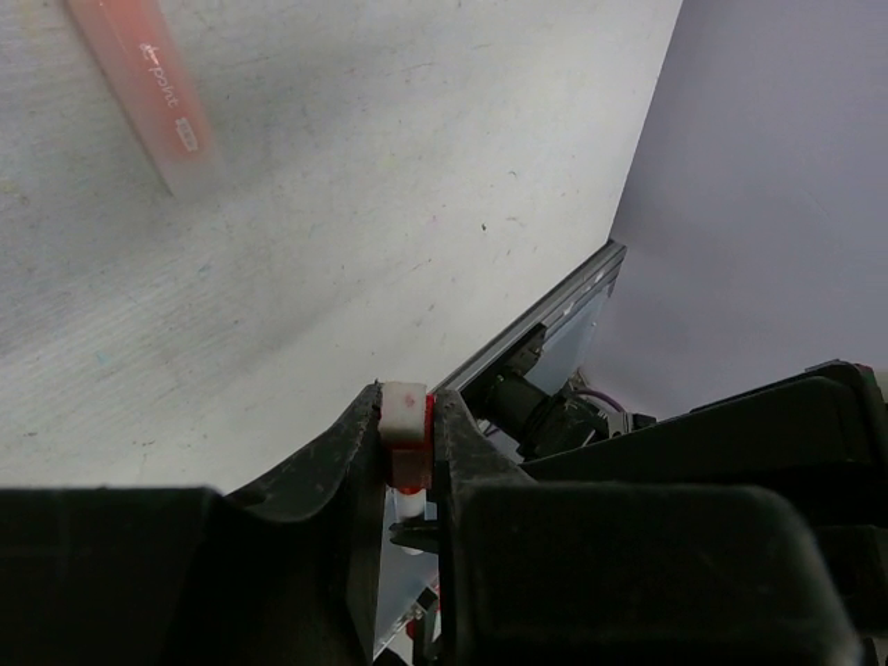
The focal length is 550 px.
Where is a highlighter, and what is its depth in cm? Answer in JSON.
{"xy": [139, 83], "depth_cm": 17.3}
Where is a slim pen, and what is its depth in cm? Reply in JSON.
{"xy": [404, 405], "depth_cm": 12.7}
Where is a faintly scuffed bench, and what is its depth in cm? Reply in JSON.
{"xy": [416, 208], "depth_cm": 34.2}
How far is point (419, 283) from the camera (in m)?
0.390
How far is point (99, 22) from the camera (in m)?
0.159
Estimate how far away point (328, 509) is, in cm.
6.8
